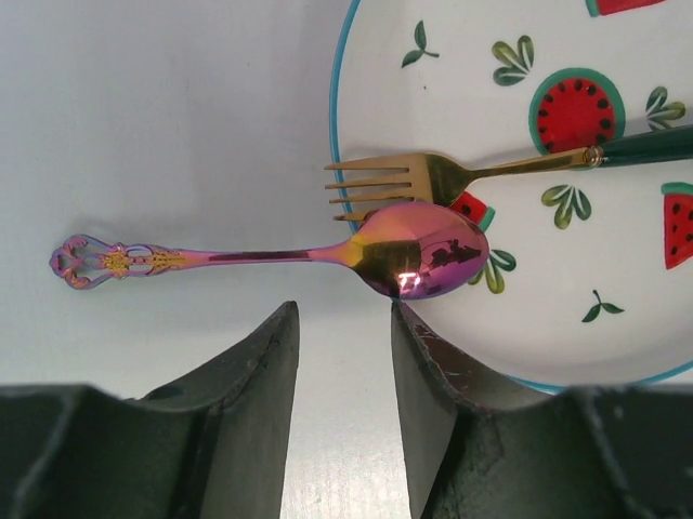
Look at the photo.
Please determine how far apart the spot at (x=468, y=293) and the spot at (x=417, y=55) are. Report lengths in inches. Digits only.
3.8
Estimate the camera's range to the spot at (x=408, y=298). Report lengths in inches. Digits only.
5.9
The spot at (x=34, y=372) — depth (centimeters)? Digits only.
16.0
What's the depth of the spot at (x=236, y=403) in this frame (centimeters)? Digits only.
6.7
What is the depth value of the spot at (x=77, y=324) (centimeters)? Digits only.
16.1
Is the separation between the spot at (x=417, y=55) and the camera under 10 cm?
no
